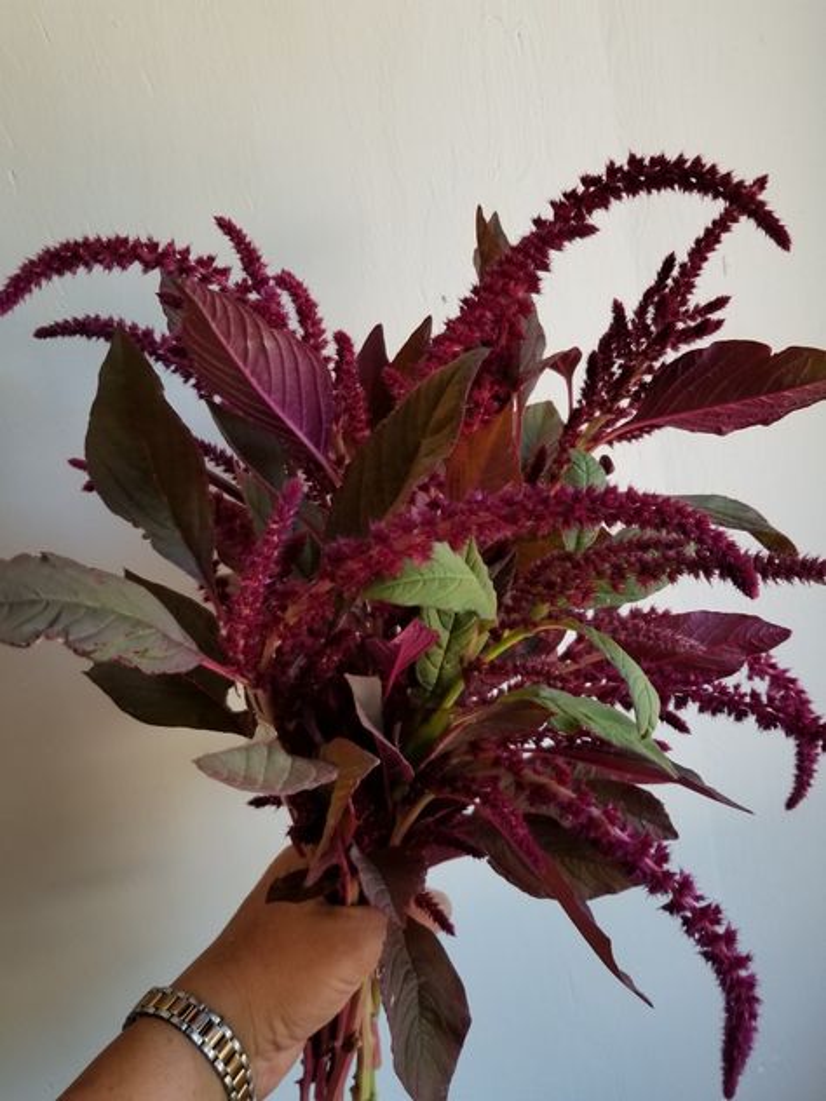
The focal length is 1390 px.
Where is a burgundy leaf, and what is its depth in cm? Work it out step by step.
Pixel: (258, 370)
Edge pixels: (171, 284), (337, 479)
Span in pixels = √((337 - 171)² + (479 - 284)²) = 256 px
Real span ≈ 10.9 cm
Distance from the camera = focal length × real span / span in pixels = 1390 × 10.9 / 256 = 59.2 cm
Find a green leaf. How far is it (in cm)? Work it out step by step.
Pixel: (148, 462)
Edge pixels: (115, 333), (208, 586)
Span in pixels = √((208 - 115)² + (586 - 333)²) = 270 px
Real span ≈ 11.6 cm
Distance from the camera = focal length × real span / span in pixels = 1390 × 11.6 / 270 = 59.7 cm
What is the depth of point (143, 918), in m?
0.877
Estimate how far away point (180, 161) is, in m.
0.809
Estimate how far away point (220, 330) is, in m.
0.574
